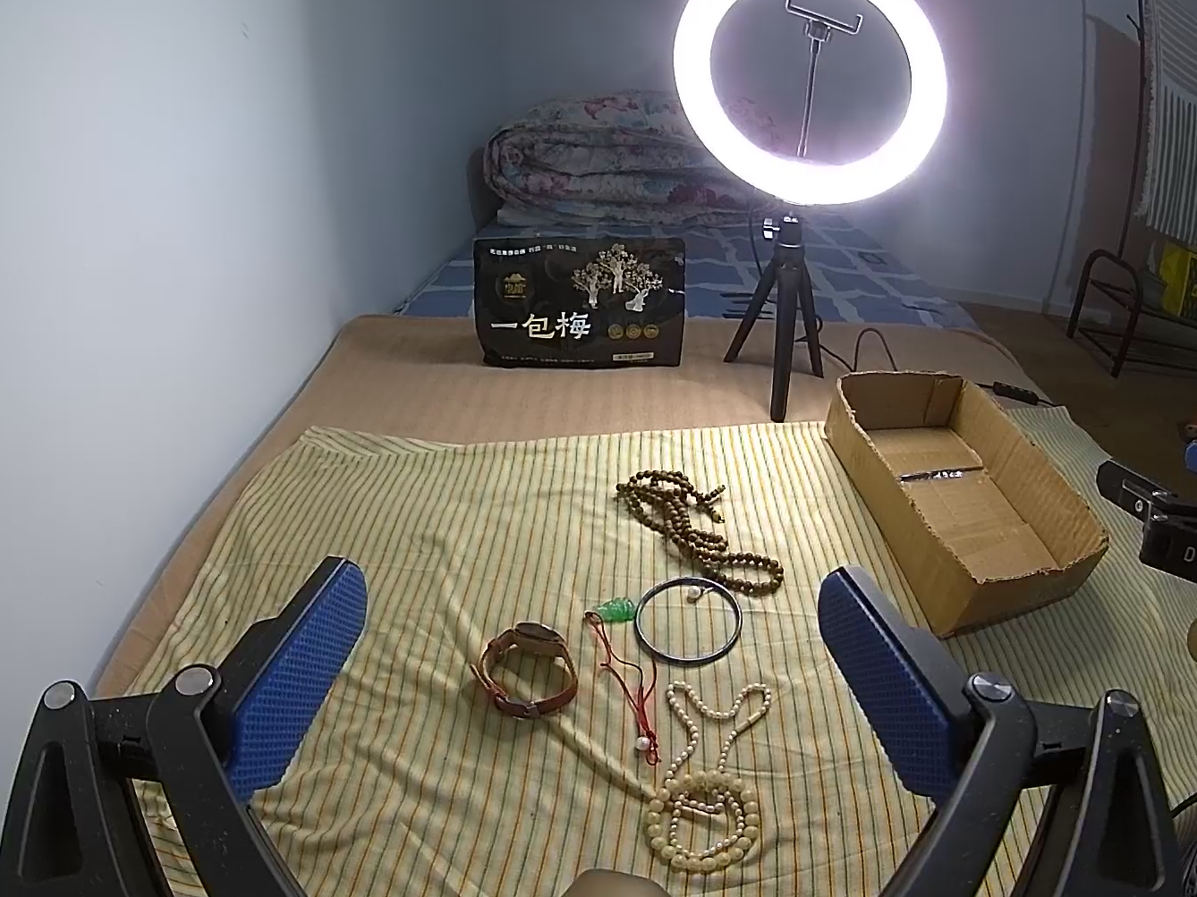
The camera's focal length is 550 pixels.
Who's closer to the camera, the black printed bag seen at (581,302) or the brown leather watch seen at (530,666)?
The brown leather watch.
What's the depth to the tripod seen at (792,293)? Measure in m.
~0.525 m.
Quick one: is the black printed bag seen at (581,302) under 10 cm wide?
No.
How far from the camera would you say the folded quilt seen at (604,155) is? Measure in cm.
~118.6 cm.
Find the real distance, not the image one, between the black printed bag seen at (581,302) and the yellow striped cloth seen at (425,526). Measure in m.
~0.312 m.
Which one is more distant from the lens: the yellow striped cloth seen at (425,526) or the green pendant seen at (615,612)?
The yellow striped cloth.
